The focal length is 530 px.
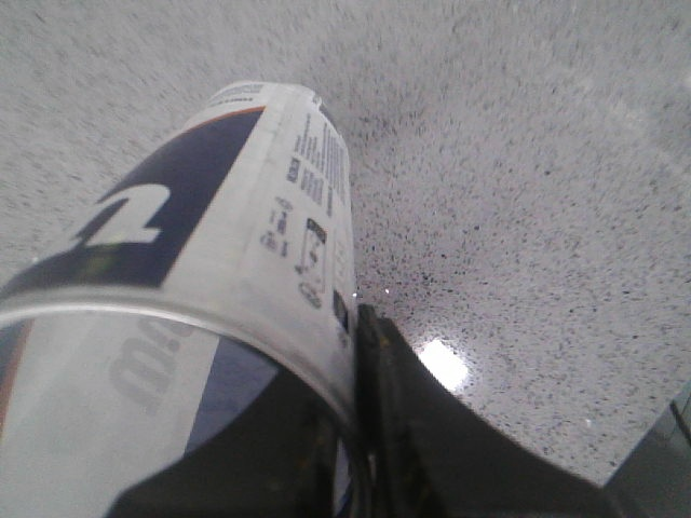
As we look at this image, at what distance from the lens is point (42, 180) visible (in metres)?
0.330

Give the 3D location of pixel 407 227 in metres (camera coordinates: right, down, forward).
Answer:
(0.038, -0.005, 0.325)

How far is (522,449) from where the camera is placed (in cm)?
6.9

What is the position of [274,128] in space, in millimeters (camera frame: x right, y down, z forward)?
(-21, -31, 153)

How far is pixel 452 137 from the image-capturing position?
336mm

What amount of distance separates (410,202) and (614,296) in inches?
5.23

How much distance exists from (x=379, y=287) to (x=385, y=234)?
0.033 meters

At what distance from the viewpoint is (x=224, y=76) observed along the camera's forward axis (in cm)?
34.4

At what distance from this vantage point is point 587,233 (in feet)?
1.065

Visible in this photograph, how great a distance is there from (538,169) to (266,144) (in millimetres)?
238

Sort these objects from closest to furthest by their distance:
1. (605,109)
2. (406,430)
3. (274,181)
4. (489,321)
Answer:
(406,430), (274,181), (489,321), (605,109)

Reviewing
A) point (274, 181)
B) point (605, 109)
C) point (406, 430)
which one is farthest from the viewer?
point (605, 109)

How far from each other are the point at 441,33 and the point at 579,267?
17.3 cm

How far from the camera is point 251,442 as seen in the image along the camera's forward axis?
0.071 m

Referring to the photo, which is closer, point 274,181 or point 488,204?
point 274,181

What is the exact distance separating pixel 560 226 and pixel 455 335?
9.4cm

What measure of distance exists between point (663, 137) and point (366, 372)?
318 millimetres

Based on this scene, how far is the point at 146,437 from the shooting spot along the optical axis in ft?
0.480

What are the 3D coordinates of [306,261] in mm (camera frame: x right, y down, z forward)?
(-9, 6, 112)

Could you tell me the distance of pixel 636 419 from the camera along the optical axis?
0.303 metres

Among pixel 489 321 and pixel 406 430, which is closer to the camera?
pixel 406 430

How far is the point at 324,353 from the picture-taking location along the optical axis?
0.323 feet
